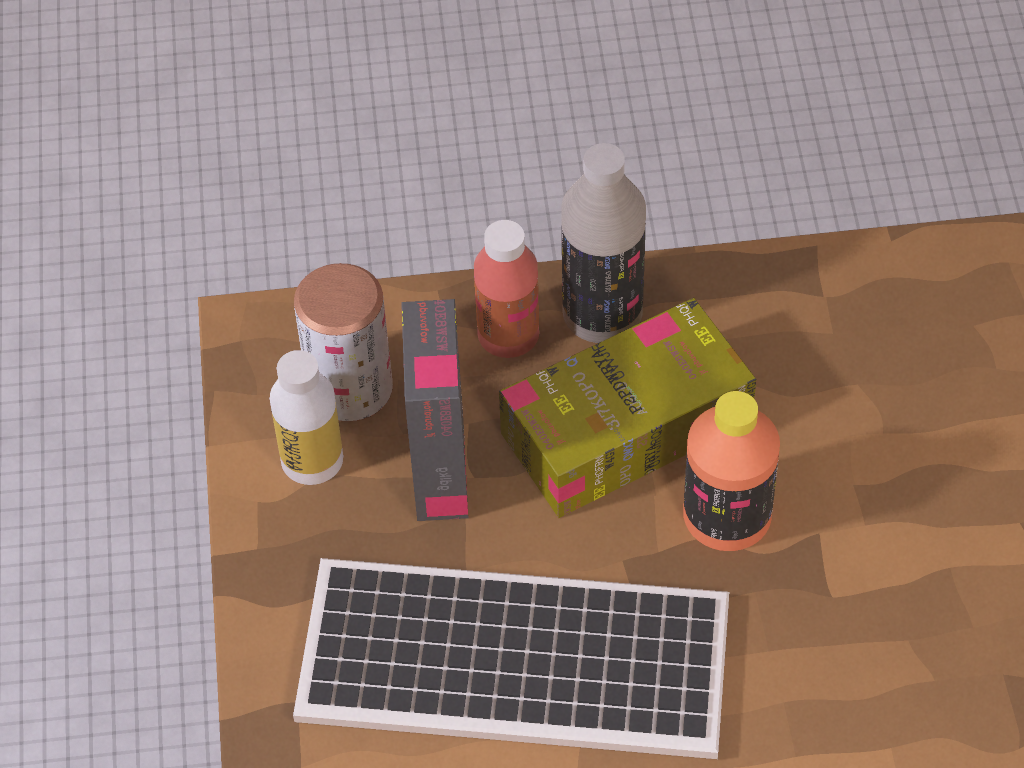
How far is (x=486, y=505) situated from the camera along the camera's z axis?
6.265 feet

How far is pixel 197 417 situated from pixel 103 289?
0.782 ft

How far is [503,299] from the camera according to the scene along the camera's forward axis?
1923 millimetres

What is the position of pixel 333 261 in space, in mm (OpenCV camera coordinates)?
(-228, -156, 3238)

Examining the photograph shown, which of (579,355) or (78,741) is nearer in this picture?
(579,355)

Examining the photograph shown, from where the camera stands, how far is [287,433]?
187.1cm

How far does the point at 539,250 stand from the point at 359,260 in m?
0.23

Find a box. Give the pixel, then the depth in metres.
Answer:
(434, 409), 1.781 metres

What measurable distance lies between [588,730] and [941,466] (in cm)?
35.2

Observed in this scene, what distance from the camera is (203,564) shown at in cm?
298.7

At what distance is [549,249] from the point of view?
3.24 meters

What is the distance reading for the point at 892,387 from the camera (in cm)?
196.2

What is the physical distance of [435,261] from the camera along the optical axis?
3234mm

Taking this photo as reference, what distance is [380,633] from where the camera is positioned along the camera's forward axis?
183.0 cm

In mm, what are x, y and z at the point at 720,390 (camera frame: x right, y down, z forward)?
(155, 5, 1892)

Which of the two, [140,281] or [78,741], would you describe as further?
[140,281]

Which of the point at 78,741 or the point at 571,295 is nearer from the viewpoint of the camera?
the point at 571,295

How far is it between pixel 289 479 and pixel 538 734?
0.29 metres
